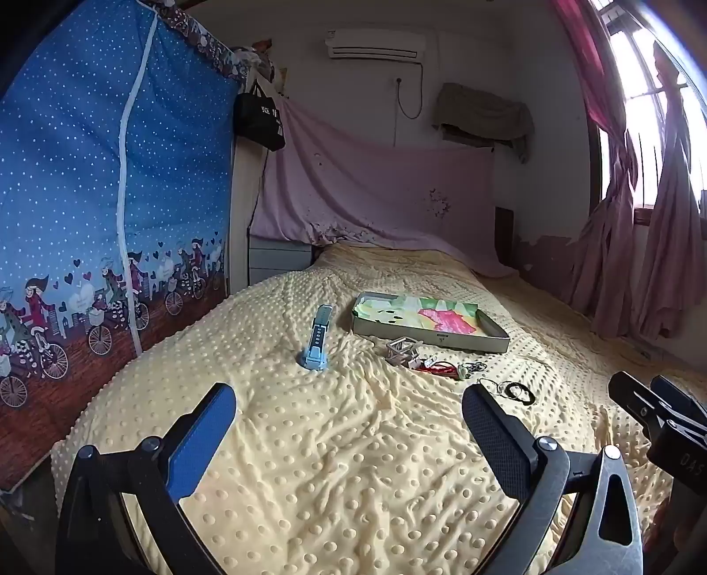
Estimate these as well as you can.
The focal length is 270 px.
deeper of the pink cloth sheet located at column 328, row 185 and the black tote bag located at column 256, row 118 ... The pink cloth sheet
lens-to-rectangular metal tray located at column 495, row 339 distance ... 50.4 centimeters
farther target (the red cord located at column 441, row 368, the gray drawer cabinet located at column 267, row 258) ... The gray drawer cabinet
